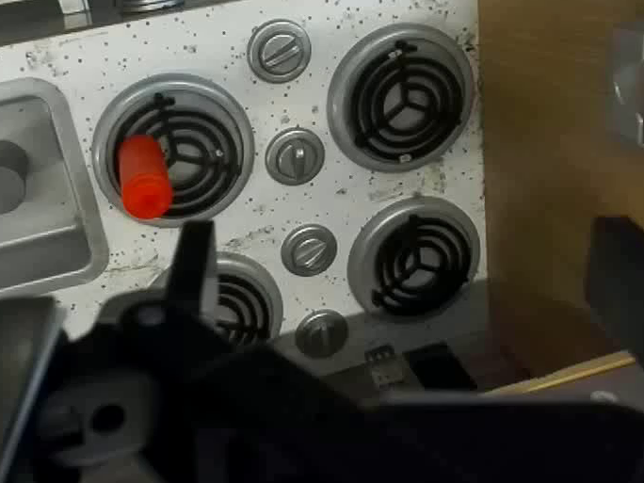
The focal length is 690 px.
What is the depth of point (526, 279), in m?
0.611
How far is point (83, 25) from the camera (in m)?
0.549
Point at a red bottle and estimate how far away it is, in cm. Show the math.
Pixel: (144, 176)
Opposite edges: (118, 182), (167, 172)
Apparent span = sqrt((167 - 118)^2 + (182 - 172)^2) = 50 px
Real span: about 3.4 cm
Depth = focal length * real span / apparent span = 690 * 3.4 / 50 = 46.9 cm
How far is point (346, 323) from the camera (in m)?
0.672
